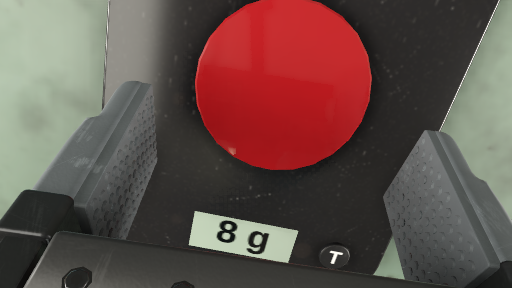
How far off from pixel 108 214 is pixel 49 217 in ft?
0.066

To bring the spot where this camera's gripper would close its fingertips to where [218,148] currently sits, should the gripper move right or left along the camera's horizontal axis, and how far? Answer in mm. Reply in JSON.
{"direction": "left", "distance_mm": 29}

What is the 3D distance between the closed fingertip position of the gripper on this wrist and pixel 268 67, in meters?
0.038

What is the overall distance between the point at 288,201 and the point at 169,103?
8.2 cm

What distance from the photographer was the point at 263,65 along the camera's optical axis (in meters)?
0.148

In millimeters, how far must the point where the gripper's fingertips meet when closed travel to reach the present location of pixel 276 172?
55

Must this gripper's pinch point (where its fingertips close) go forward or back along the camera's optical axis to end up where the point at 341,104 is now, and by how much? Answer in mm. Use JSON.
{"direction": "forward", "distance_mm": 23}

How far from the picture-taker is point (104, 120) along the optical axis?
0.098 metres

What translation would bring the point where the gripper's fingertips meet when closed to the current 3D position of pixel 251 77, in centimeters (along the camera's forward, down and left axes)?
(1.9, -3.0, 1.1)

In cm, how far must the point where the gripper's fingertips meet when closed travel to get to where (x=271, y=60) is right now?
4.0

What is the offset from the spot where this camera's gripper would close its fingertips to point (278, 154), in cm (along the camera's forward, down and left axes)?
(3.3, 0.4, -0.1)

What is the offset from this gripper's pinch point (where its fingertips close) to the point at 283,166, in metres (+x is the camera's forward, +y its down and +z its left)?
(0.035, 0.010, -0.004)

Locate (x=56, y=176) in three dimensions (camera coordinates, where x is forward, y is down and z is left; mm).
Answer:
(81, 8, 47)

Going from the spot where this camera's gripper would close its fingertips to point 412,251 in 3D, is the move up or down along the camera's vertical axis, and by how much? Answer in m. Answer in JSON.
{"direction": "down", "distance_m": 0.035}

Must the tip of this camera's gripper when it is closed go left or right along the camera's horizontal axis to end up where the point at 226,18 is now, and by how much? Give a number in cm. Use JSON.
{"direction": "left", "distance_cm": 2.1}

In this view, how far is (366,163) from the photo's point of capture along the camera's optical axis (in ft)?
0.596

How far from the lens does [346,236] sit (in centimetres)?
20.0

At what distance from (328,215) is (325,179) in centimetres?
2.3

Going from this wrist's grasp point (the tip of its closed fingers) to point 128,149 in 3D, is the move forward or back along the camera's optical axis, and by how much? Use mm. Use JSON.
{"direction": "back", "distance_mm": 32}

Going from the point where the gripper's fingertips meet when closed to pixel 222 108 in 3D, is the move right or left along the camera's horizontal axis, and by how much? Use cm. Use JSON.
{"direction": "left", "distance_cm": 2.4}
